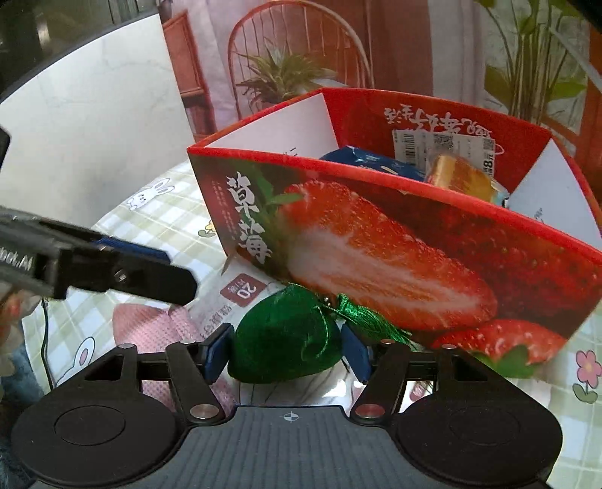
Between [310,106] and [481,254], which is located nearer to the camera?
[481,254]

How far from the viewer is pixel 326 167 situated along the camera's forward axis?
147 mm

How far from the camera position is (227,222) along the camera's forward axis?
252 millimetres

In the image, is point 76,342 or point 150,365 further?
point 76,342

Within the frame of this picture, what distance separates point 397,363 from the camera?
78mm

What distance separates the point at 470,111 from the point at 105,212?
1.29 m

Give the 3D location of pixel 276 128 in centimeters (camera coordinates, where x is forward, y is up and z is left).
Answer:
(29.1, 15.1, 1.5)

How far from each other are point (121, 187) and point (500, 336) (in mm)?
1292

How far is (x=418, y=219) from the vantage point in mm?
130

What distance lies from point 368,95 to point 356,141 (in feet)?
0.24

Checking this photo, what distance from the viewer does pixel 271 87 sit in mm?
574

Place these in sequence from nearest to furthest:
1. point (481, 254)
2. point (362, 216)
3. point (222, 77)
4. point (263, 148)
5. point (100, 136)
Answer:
point (481, 254) → point (362, 216) → point (263, 148) → point (222, 77) → point (100, 136)

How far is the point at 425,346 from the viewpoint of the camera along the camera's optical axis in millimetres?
189

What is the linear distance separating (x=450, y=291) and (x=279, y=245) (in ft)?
0.43

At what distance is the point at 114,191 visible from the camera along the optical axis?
101.2 centimetres

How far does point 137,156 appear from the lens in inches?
39.45

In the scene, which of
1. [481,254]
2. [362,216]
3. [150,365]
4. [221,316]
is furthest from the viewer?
[221,316]

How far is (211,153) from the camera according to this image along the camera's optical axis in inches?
7.82

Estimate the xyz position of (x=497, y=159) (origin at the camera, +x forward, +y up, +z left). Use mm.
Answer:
(247, 122, -246)

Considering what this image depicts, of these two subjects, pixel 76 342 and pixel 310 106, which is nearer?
pixel 76 342

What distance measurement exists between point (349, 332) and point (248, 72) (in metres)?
0.71

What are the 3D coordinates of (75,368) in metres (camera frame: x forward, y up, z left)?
(0.229, -0.118, 0.239)

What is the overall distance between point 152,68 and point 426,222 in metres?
1.21
